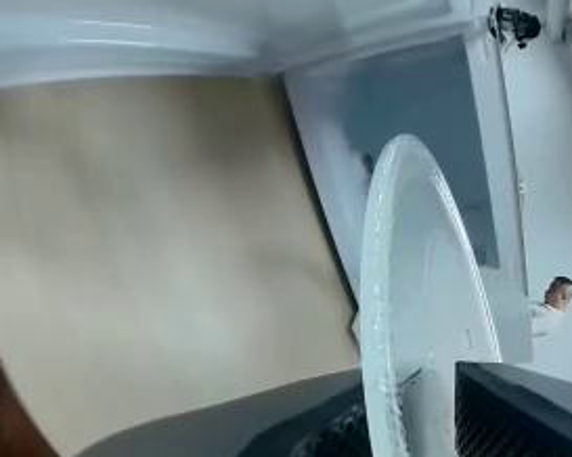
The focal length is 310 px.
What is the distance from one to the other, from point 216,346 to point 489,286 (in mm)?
314

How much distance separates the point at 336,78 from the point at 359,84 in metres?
0.091

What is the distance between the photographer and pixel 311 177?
16.99 inches

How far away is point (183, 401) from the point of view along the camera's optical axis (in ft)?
0.789

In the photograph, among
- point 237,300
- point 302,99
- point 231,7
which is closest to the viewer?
point 231,7

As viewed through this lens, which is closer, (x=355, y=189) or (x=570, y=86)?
(x=355, y=189)

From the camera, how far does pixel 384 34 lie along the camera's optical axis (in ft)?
0.854

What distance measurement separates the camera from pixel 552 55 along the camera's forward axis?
2.713 m

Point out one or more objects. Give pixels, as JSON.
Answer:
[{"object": "plate", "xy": [409, 367]}]

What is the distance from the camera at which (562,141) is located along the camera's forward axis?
240.8cm

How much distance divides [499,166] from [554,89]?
4008 mm

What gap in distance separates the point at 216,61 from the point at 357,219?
0.865 feet

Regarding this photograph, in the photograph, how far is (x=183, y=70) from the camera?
251 millimetres

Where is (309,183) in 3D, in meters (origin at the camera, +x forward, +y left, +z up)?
(0.429, -0.029, 0.059)

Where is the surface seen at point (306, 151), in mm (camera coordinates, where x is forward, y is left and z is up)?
(385, -22, 91)

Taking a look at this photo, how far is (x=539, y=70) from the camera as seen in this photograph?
2.777 metres

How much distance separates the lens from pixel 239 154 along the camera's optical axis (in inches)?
12.93

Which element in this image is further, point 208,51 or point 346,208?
point 346,208
